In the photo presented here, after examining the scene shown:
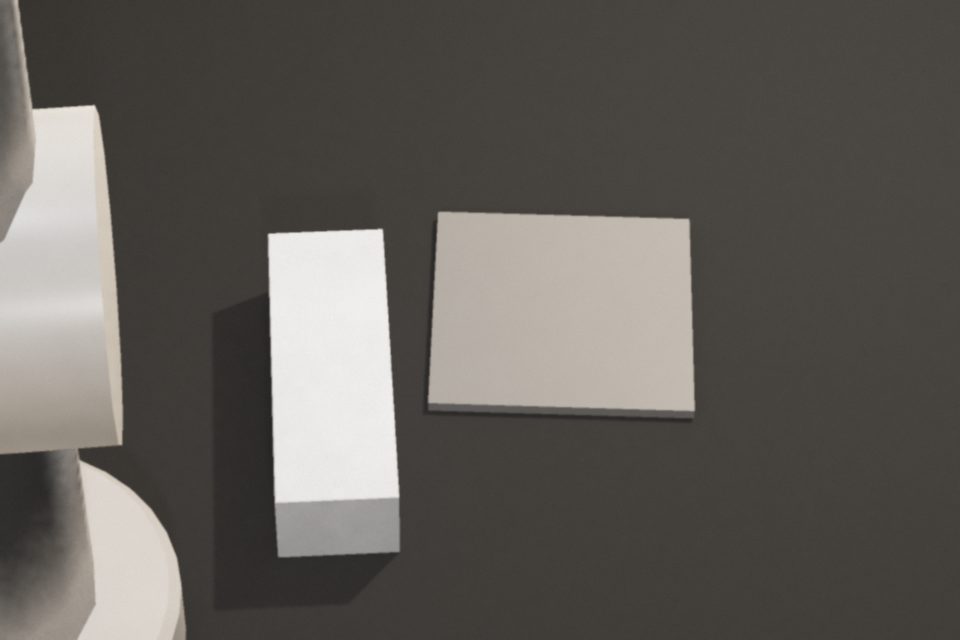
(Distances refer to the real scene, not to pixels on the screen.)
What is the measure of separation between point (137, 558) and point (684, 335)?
0.247 metres

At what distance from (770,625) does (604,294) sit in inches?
6.65

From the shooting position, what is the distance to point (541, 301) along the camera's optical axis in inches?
45.76

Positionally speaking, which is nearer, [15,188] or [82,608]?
[15,188]

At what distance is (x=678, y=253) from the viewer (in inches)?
46.49

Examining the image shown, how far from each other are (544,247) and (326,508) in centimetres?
17.7

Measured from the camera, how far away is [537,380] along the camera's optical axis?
1.134 m

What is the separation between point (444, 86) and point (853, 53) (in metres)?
0.180

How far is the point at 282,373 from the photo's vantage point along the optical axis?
3.599ft

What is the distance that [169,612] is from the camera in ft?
3.351

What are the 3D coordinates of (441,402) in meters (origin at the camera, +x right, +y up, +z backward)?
(-0.015, -0.032, -1.126)

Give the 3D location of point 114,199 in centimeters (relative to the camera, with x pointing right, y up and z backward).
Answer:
(-15.1, 5.0, -120.4)

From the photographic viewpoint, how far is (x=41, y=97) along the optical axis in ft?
4.080

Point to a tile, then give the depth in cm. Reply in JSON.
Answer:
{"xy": [562, 315], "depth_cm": 115.7}

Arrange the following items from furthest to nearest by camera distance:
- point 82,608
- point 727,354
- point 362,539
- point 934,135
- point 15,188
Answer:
point 934,135
point 727,354
point 362,539
point 82,608
point 15,188

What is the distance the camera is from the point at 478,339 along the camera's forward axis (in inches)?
45.21

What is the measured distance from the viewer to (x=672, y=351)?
3.758 feet

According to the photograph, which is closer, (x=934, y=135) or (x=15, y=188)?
(x=15, y=188)
